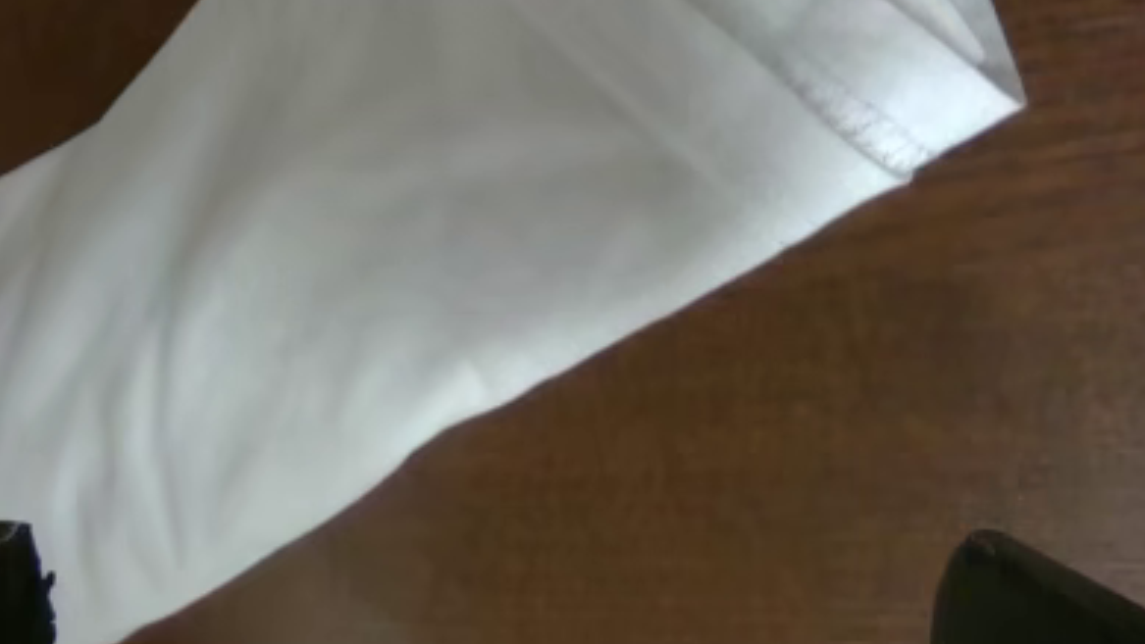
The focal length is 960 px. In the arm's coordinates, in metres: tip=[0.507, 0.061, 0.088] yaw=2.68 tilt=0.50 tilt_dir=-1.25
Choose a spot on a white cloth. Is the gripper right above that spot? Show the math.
White cloth: at (531, 83)
Where the gripper would land: (672, 373)
Gap right in the picture ≈ -0.029 m
Gap up in the picture ≈ 0.055 m
Picture right, in the arm's axes = (cos(yaw), sin(yaw)) = (cos(2.68), sin(2.68)) = (-0.895, 0.445)
Picture up, in the arm's axes = (-sin(yaw), cos(yaw)) = (-0.445, -0.895)
Move = gap right × picture right + gap up × picture up = -0.029 × (-0.895, 0.445) + 0.055 × (-0.445, -0.895) = (0.001, -0.062) m
Goal = tip + move = (0.507, 0.061) + (0.001, -0.062) = (0.508, -0.001) m
Length of the move = √(0.001² + (-0.062)²) = 0.062 m
Lined up (within 0.02 m)? 0.062 ≥ 0.02, so no
